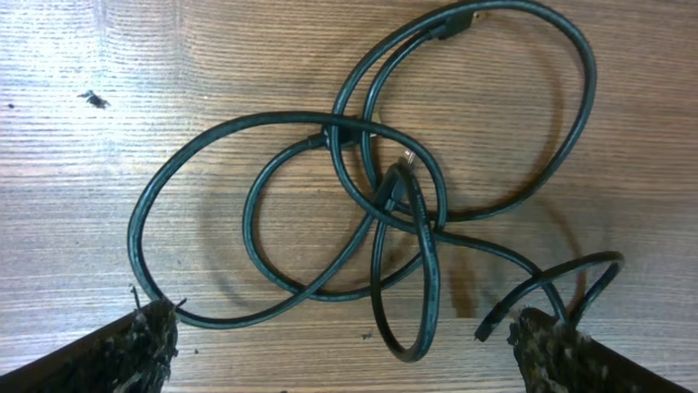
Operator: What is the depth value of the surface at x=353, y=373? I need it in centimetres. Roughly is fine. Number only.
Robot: 22
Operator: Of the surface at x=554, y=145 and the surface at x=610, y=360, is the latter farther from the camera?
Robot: nope
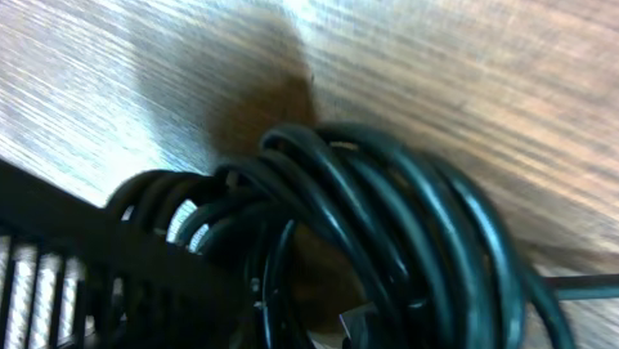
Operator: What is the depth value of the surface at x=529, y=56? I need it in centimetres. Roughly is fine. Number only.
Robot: 11
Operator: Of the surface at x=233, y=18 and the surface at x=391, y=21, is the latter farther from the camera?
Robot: nope
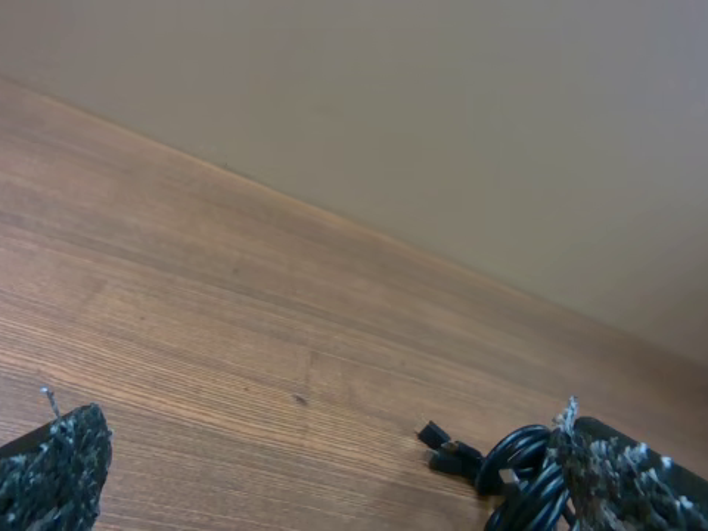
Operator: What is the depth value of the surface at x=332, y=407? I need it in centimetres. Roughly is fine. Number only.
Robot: 34
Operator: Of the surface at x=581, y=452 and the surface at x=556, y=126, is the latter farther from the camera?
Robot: yep
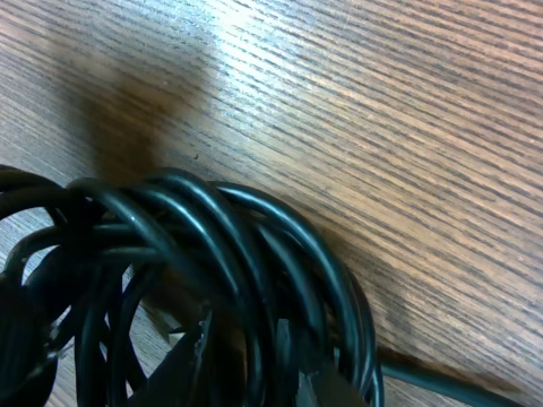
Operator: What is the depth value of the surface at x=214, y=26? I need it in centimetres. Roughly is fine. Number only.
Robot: 12
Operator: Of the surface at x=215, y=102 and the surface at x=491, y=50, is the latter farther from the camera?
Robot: nope
